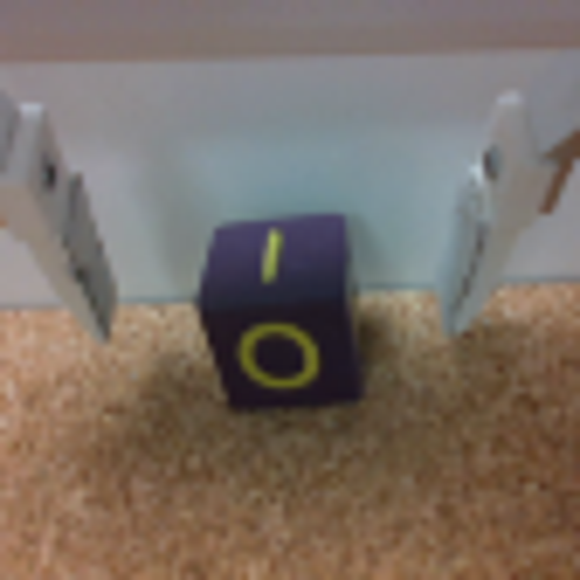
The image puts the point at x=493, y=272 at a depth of 16.6 cm.
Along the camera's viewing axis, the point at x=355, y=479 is 16.4 cm out.
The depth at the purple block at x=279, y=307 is 16.3 cm.
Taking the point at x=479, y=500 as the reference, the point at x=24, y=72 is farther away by 3.2 cm.
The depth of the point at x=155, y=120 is 18.9 cm.
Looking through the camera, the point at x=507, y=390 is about 17.8 cm away.
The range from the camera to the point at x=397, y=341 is 19.7 cm.
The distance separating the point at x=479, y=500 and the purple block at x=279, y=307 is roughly 6.0 cm.
